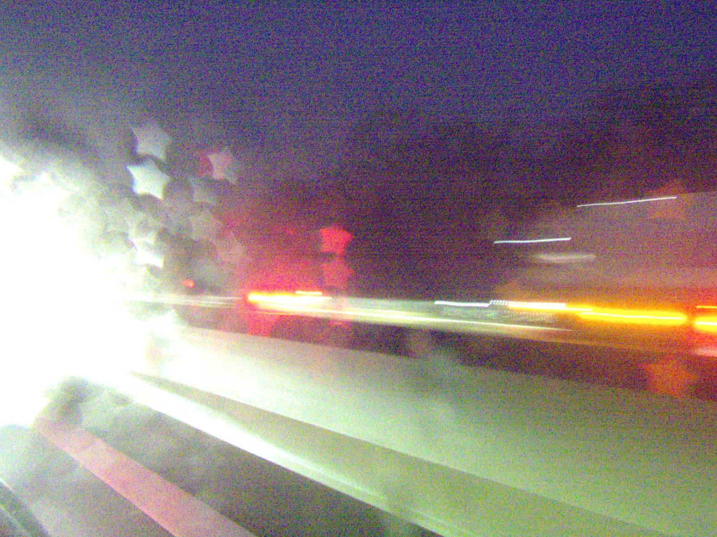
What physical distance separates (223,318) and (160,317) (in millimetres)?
2464

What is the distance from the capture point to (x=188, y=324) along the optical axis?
9.16 metres

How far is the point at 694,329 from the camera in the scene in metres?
11.9

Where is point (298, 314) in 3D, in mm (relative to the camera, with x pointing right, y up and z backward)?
(-2168, -1623, -16585)

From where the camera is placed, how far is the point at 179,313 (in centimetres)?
958

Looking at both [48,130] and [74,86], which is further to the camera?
[48,130]

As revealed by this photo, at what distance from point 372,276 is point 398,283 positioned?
11.8 feet

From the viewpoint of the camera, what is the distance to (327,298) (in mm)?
16752

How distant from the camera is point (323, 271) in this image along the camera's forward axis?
51402 millimetres

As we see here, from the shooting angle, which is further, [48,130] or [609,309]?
[609,309]

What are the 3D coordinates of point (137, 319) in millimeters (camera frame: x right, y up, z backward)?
(-5156, -1171, -10697)

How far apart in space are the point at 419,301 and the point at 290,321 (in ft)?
69.7

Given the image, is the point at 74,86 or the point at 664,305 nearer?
the point at 74,86

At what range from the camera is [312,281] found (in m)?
50.1

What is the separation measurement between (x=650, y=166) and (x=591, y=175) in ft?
15.1

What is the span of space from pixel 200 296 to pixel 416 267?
26569 mm

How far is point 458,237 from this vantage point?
159ft

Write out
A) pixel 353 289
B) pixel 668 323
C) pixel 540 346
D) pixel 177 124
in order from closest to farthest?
pixel 177 124 → pixel 540 346 → pixel 668 323 → pixel 353 289

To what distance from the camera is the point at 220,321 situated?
27.8ft

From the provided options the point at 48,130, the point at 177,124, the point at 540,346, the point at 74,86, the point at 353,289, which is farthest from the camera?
the point at 353,289

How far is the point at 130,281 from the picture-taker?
7938 centimetres

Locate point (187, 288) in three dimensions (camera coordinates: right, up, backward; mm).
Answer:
(-24004, -2711, -64174)

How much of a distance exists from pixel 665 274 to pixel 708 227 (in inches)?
60.3
